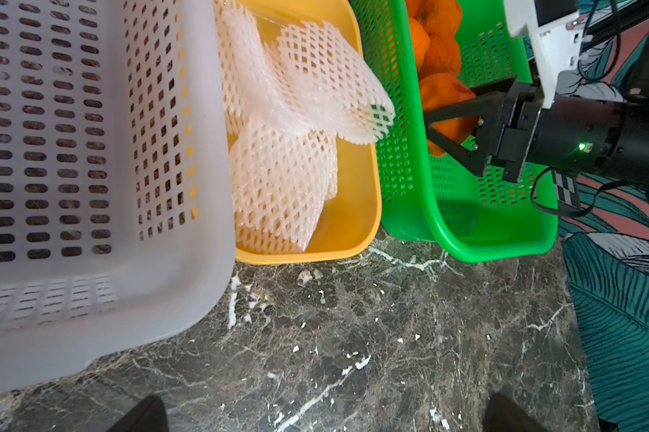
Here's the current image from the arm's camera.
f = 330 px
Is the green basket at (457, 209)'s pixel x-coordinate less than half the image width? no
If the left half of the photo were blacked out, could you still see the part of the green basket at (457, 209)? yes
